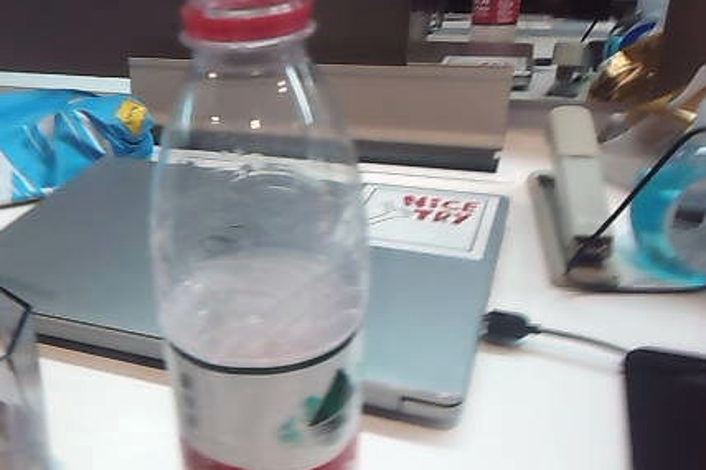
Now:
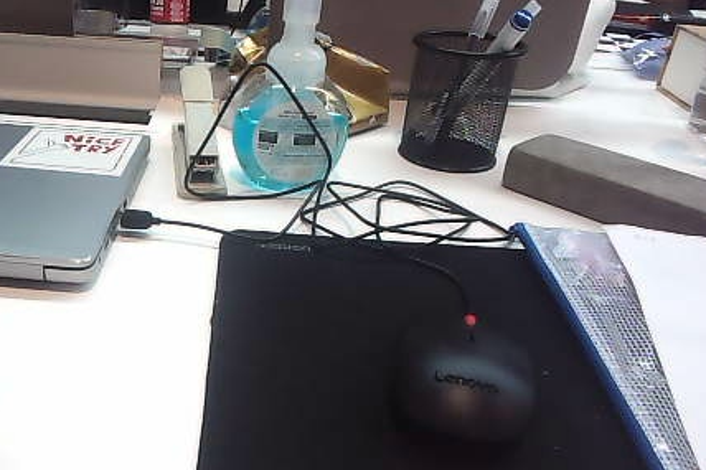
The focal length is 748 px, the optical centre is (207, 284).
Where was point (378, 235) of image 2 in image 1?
out of view
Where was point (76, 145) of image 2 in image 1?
[420, 212]
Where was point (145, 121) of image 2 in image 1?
[493, 166]
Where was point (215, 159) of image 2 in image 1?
[609, 240]
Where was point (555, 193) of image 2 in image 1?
out of view
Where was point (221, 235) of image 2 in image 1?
[623, 354]
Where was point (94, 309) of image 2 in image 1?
[465, 457]
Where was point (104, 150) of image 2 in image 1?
[455, 219]
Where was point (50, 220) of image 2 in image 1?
[403, 326]
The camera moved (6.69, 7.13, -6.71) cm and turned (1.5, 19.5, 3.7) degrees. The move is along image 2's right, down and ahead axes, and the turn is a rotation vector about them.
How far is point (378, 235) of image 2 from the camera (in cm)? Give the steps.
In image 1: out of view, so can't triangulate
Estimated depth ≈ 50.6 cm
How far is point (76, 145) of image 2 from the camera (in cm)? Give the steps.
In image 1: (420, 212)
Lens distortion: small
With the camera's turn undone = (420, 212) rotated by (-1.5, -19.5, -3.7) degrees = (156, 229)
Disparity in y = 229 - 145 = 84 px
Pixels from centre = 229 - 284 = -55 px
Depth = (focal length · move down - pixels from centre · move ahead) / disparity = (748 · 7.13 - (-55) · (-6.71)) / 84 = (5333.24 - 369.05) / 84 = 4964.19 / 84 = 59.1 cm
